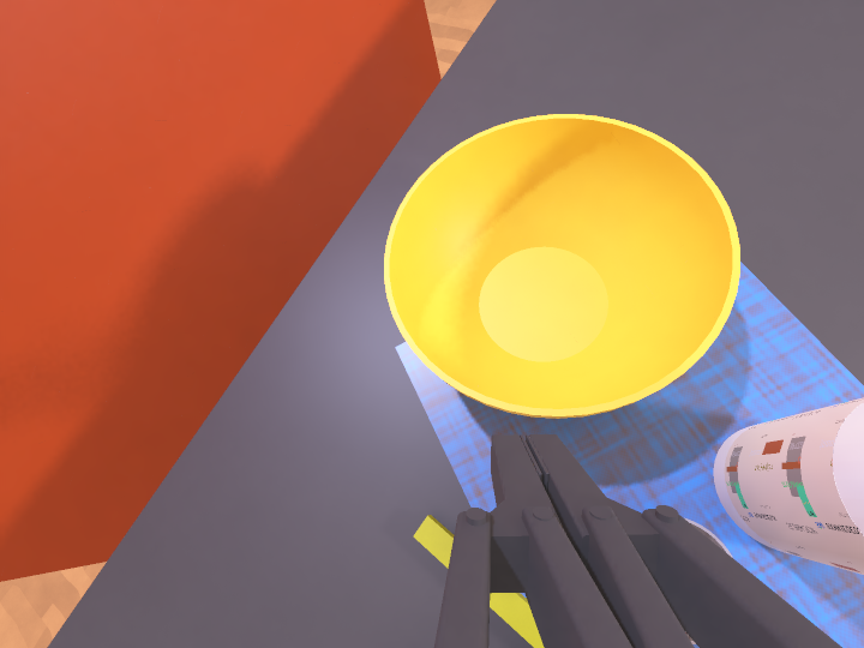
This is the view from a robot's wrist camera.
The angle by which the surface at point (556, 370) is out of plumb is 49°.
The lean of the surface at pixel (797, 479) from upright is 0°.
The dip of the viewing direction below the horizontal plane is 66°.
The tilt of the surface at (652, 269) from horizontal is 51°.
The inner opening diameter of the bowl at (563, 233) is 17.8 centimetres.
